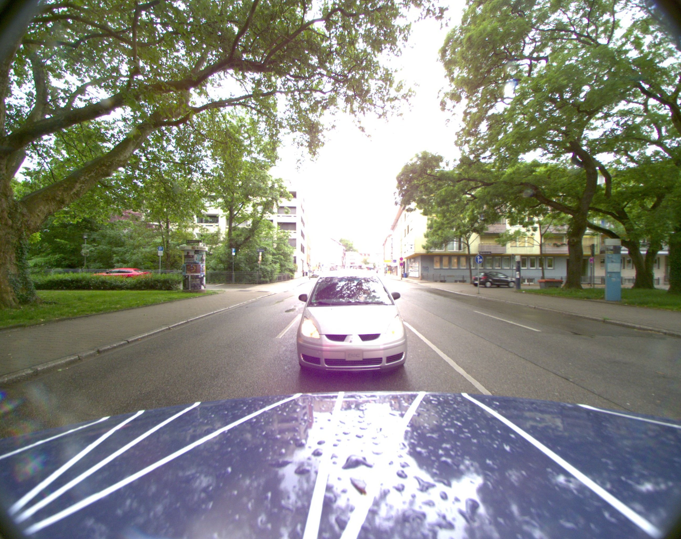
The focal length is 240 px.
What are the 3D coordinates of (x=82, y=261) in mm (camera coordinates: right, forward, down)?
(-27641, 26014, -810)

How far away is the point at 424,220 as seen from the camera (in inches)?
1317

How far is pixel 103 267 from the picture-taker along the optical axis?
2429 centimetres

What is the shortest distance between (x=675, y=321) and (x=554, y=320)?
3.19 m

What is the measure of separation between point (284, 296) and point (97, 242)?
25344 mm

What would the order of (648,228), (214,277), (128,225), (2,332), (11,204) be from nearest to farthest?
(2,332)
(11,204)
(648,228)
(214,277)
(128,225)

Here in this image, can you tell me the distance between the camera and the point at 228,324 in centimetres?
770

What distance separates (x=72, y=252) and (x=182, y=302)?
25.4m

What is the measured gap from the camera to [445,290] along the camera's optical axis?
19.6 metres

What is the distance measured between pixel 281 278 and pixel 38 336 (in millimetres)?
23496

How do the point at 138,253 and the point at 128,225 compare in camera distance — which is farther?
the point at 128,225

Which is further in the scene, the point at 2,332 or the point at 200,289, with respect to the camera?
the point at 200,289

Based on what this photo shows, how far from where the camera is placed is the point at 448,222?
69.4 feet

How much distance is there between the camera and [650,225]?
10.5 metres

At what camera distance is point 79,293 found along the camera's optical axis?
45.0 ft

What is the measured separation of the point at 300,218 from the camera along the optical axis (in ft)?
161

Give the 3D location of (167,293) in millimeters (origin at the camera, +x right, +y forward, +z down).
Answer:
(-10507, 14683, 1459)

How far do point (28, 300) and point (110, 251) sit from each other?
2739 cm

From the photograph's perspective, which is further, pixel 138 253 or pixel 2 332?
pixel 138 253

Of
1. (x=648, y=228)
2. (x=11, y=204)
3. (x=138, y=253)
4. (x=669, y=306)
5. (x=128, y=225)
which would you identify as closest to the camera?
(x=11, y=204)

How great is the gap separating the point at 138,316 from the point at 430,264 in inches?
1301

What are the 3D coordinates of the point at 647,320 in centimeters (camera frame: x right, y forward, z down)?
(997, 767, 164)

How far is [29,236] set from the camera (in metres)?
7.59
